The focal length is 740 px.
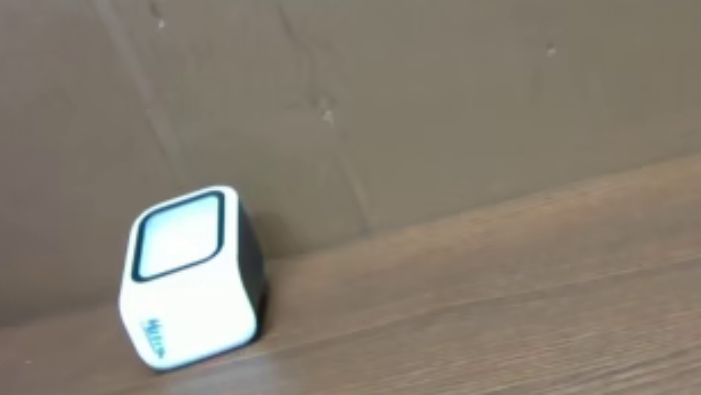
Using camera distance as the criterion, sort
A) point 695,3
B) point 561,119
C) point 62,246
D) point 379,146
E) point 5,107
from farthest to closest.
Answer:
point 62,246
point 5,107
point 379,146
point 561,119
point 695,3

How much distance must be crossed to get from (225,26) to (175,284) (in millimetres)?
212

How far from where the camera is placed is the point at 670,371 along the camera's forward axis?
14.08 inches

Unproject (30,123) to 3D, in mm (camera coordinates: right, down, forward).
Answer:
(-270, -63, 701)

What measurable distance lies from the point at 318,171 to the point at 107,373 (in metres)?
0.23

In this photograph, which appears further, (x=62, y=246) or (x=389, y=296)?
(x=62, y=246)

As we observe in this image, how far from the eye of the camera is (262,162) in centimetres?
66.6

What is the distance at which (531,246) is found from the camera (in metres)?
0.53

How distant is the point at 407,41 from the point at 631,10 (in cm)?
17.7

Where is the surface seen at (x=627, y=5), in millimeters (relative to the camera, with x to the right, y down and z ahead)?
(211, -147, 538)

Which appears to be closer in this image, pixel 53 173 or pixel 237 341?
pixel 237 341

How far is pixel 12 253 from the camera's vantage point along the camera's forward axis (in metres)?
0.77

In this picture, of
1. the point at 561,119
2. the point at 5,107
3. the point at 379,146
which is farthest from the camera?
the point at 5,107

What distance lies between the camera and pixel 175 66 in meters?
0.65

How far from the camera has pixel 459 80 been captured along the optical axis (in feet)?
1.95

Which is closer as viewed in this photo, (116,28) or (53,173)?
(116,28)

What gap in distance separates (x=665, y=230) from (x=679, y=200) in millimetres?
43

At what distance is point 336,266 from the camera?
2.061 ft

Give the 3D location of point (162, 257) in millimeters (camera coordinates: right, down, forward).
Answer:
(-136, 46, 584)

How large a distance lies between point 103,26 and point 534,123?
35.9cm

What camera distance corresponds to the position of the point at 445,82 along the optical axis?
0.60m

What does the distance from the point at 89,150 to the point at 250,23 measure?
19.5cm

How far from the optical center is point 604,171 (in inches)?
23.43
